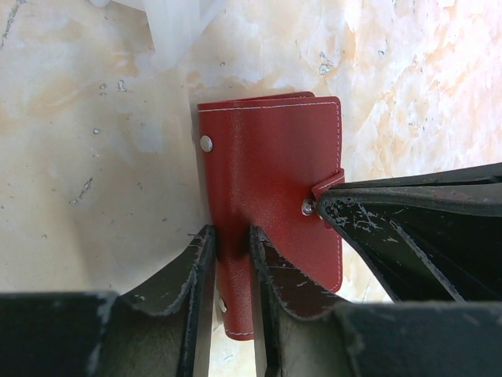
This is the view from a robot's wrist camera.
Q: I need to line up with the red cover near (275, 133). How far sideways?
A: 1.9 cm to the right.
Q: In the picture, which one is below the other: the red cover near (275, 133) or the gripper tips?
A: The gripper tips.
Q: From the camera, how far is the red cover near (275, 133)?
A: 14.4 cm.
